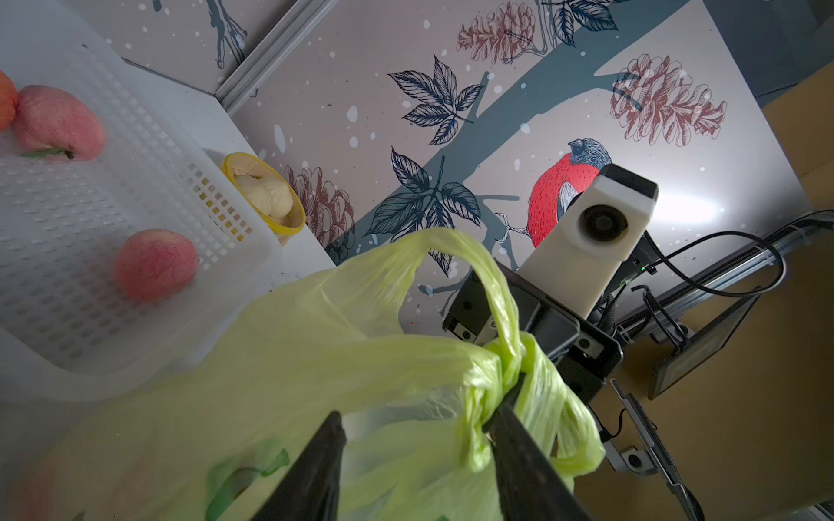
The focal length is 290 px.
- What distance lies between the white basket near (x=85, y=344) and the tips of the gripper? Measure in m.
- About 0.324 m straight-line.
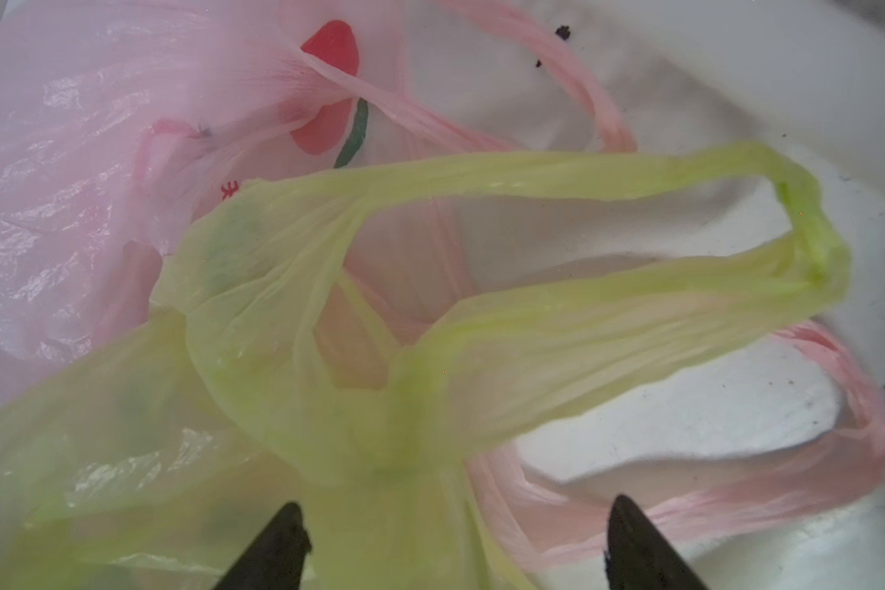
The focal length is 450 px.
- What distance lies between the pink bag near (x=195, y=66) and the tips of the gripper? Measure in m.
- About 0.221 m straight-line.
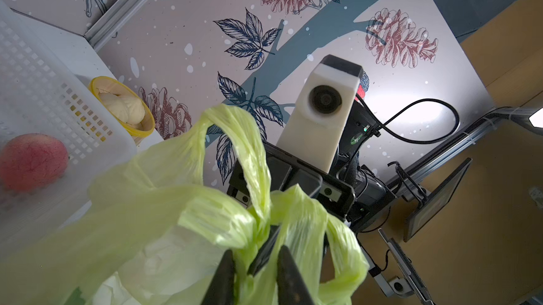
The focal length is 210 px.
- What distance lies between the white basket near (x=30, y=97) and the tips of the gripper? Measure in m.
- About 0.429 m straight-line.
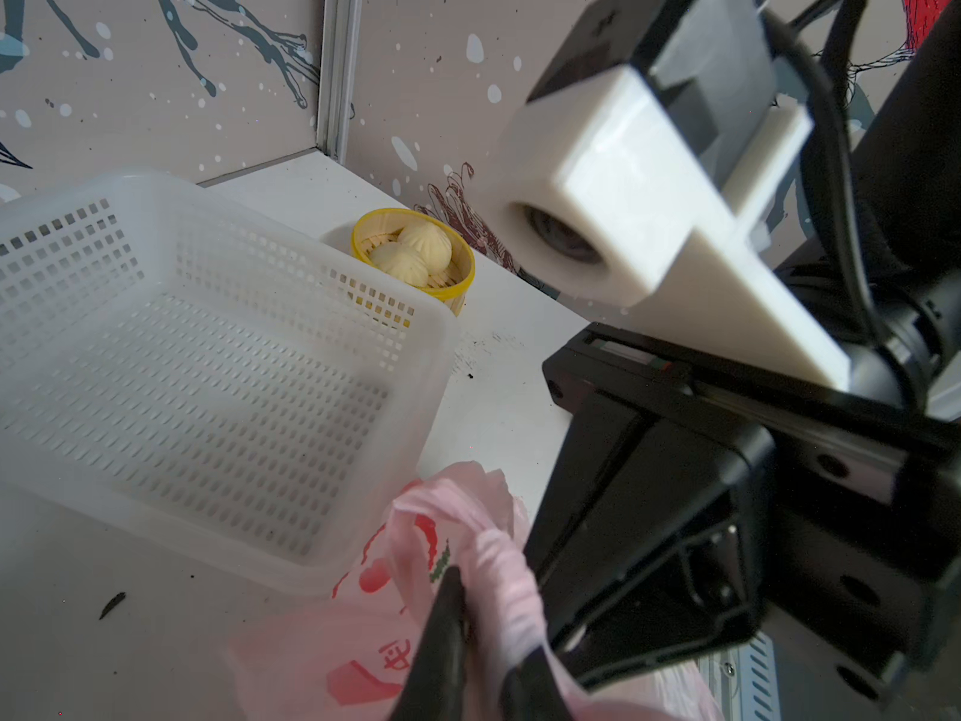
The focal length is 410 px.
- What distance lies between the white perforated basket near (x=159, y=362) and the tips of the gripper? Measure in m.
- About 0.403 m straight-line.
